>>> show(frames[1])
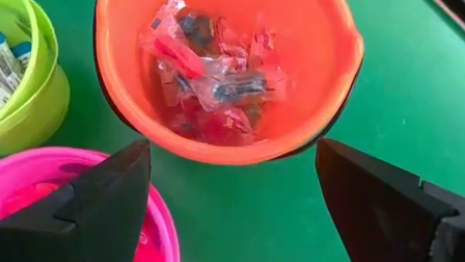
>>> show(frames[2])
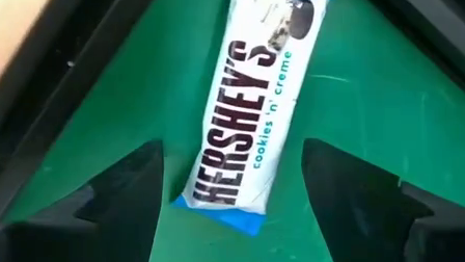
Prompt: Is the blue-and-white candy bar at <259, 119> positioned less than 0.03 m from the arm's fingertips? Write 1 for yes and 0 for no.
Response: 1

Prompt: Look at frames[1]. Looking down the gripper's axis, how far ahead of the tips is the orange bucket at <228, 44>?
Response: 0.198 m

